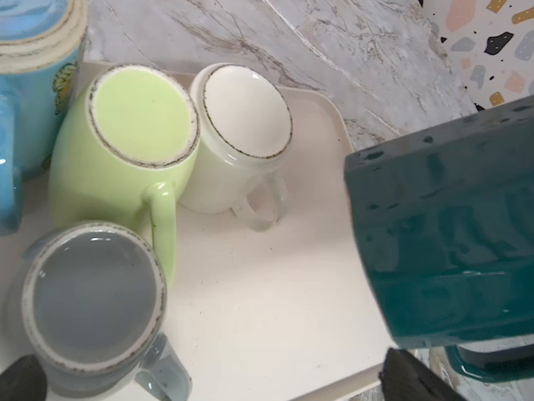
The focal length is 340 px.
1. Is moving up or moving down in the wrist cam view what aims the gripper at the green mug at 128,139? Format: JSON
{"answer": "up"}
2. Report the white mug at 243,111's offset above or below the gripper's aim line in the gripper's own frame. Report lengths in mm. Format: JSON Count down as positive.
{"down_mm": -21}
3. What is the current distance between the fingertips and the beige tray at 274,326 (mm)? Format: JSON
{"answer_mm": 188}
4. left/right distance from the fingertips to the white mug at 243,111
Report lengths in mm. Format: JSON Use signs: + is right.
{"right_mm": 18}
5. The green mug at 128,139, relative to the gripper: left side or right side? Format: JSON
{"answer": "left"}
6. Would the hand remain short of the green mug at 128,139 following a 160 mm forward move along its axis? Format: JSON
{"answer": false}
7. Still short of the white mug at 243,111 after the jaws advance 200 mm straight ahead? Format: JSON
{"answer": false}
